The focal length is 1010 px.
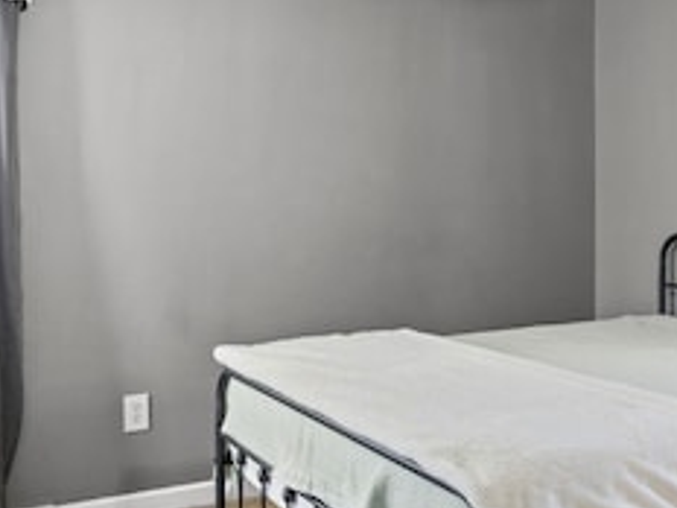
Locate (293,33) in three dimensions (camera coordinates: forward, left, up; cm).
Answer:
(416, 18, 92)

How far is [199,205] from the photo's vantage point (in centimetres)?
402

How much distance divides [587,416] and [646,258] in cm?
244

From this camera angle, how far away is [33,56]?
3.68 m

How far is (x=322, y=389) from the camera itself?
9.20 feet

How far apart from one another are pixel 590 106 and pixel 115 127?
2357 millimetres

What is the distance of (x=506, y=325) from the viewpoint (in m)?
4.76

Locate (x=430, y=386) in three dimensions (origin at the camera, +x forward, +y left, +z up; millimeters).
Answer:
(2779, -257, -359)

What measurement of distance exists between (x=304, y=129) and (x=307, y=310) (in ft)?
2.48

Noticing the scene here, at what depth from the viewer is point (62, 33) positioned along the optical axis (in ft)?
12.2

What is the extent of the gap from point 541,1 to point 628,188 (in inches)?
39.2

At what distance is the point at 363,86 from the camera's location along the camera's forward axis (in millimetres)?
4333

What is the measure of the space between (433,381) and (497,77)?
221 cm

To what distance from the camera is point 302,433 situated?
2.74m

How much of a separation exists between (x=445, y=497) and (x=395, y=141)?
2.50 meters

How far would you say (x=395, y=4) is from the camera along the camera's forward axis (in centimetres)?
438

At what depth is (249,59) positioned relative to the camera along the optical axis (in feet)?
13.4

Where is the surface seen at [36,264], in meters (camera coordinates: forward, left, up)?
(3.74, 1.08, -0.03)
